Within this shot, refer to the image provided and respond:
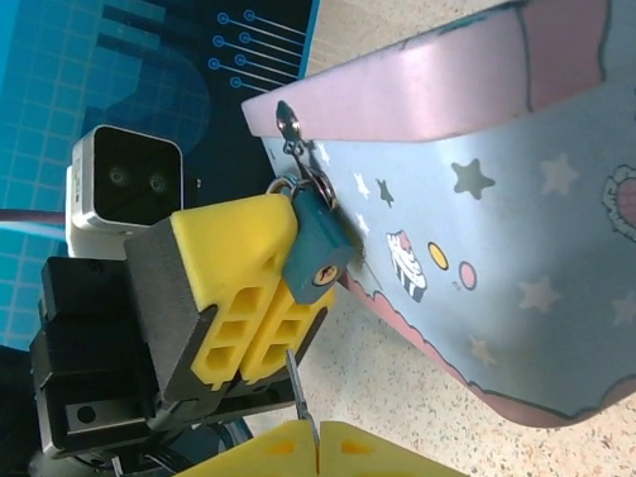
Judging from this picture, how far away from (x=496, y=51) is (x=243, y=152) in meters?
0.758

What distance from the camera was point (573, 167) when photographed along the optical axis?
7.4 cm

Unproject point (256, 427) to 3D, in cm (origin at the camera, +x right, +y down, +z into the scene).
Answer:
(-7.8, 23.7, 61.0)

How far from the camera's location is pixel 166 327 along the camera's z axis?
0.497 feet

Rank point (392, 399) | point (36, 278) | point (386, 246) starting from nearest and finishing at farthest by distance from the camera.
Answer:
point (386, 246), point (392, 399), point (36, 278)

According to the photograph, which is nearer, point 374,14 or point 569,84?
point 569,84

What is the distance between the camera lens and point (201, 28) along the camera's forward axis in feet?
2.577

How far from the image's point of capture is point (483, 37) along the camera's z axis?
0.224ft

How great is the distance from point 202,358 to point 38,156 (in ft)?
2.248

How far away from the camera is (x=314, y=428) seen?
0.086 meters

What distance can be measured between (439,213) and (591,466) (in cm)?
15.7

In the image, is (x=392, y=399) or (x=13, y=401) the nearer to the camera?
(x=13, y=401)

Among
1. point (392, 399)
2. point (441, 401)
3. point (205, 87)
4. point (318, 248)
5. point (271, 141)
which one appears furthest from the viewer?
point (205, 87)

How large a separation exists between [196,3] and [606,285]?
2.720ft

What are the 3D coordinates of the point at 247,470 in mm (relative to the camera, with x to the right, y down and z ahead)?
(-10, 34, 71)

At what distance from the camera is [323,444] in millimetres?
78

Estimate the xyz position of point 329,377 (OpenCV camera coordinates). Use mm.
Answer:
(10, 123, 431)

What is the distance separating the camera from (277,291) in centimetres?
15.7

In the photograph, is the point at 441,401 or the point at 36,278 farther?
the point at 36,278

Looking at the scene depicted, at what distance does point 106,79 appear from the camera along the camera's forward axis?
0.741 meters

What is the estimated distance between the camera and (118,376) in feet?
0.562

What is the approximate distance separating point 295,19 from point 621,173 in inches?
33.09

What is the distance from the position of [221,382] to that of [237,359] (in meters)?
0.010
